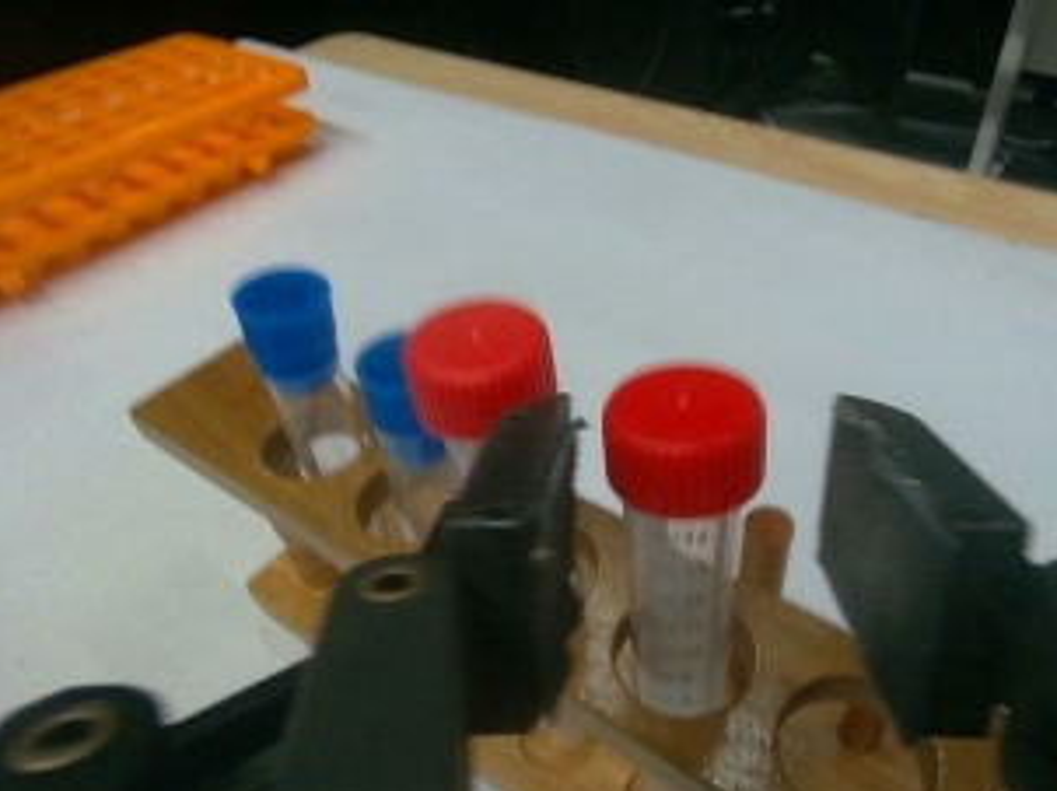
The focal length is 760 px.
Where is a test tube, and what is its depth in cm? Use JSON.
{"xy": [285, 295], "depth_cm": 13.3}
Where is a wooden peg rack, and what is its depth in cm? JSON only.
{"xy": [792, 764], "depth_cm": 11.0}
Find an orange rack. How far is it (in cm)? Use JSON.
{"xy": [47, 166], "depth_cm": 35.0}
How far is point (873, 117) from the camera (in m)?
1.917
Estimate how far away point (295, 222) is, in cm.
39.8
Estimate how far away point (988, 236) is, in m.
0.359
